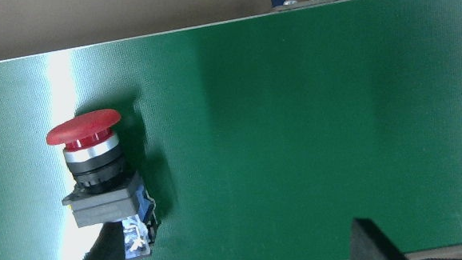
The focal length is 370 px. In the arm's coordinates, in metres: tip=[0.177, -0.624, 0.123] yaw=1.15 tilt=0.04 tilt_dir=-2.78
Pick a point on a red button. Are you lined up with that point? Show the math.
Red button: at (88, 130)
Going straight down, the gripper lands at: (231, 184)
Offset right in the image ≈ -0.071 m
Offset up in the image ≈ 0.039 m
Image right, in the arm's axes = (cos(yaw), sin(yaw)) = (cos(1.15), sin(1.15)) = (0.408, 0.913)
Image up, in the arm's axes = (-sin(yaw), cos(yaw)) = (-0.913, 0.408)
Move = offset right · image right + offset up · image up = -0.071 · (0.408, 0.913) + 0.039 · (-0.913, 0.408) = (-0.065, -0.049) m
New position = tip + move = (0.177, -0.624) + (-0.065, -0.049) = (0.112, -0.673) m
Distance to move = √((-0.065)² + (-0.049)²) = 0.081 m
Lined up (within 0.02 m)? 0.081 ≥ 0.02, so no
